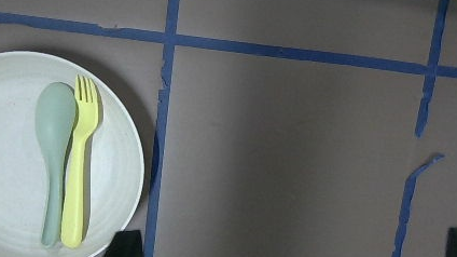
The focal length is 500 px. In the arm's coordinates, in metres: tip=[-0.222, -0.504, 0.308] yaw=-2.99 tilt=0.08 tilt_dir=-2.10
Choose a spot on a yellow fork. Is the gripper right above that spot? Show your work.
Yellow fork: pixel (86, 94)
Where the gripper would land: (259, 115)
Error right in the image ≈ -0.151 m
Error up in the image ≈ 0.023 m
Image right, in the arm's axes = (cos(yaw), sin(yaw)) = (cos(-2.99), sin(-2.99)) = (-0.989, -0.151)
Image up, in the arm's axes = (-sin(yaw), cos(yaw)) = (0.151, -0.989)
Move = error right × image right + error up × image up = -0.151 × (-0.989, -0.151) + 0.023 × (0.151, -0.989) = (0.153, 0.000) m
New position = tip + move = (-0.222, -0.504) + (0.153, 0.000) = (-0.069, -0.504) m
Distance to move = √(0.153² + 0.000²) = 0.153 m
Lined up (within 0.02 m)? 0.153 ≥ 0.02, so no
